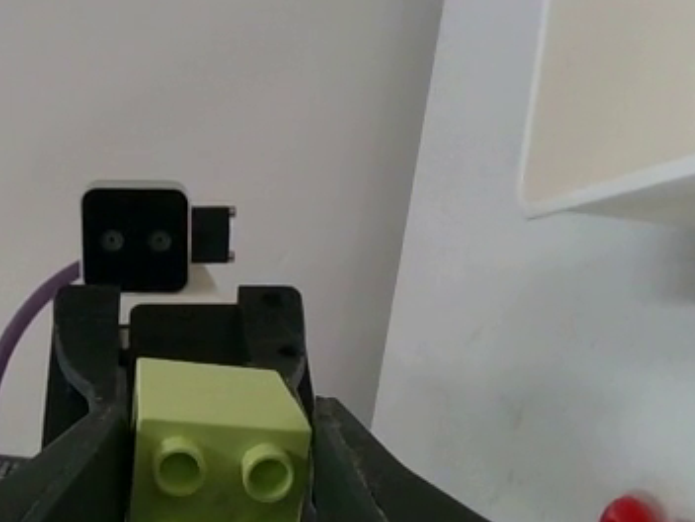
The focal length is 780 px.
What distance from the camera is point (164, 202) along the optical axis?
0.968 feet

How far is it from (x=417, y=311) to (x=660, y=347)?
1.092 feet

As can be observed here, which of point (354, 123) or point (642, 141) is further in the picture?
point (354, 123)

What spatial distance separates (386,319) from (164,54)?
1.165 ft

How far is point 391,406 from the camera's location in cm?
71.2

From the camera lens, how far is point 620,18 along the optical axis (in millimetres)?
340

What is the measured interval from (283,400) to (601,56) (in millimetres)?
248

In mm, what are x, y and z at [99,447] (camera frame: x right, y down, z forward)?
(-37, 28, 111)

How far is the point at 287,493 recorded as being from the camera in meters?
0.130

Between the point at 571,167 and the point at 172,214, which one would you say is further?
the point at 571,167

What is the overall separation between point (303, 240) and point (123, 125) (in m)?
0.216

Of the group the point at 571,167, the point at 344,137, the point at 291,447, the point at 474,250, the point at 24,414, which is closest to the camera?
the point at 291,447

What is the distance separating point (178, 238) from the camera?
0.299 meters

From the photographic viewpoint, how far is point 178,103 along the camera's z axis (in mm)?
785

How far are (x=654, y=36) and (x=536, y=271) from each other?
0.191 m

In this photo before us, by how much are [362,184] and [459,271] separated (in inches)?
9.33

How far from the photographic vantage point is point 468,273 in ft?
1.992

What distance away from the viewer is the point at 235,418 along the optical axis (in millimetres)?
132

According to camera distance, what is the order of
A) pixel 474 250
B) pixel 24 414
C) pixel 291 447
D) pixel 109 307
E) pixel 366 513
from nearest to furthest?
pixel 366 513, pixel 291 447, pixel 109 307, pixel 474 250, pixel 24 414

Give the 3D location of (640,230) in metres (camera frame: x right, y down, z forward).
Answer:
(0.144, -0.014, 0.410)

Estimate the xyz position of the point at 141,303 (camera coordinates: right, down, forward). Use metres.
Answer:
(-0.074, 0.015, 0.274)

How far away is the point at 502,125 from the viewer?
23.52 inches

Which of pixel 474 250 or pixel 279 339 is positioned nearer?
pixel 279 339
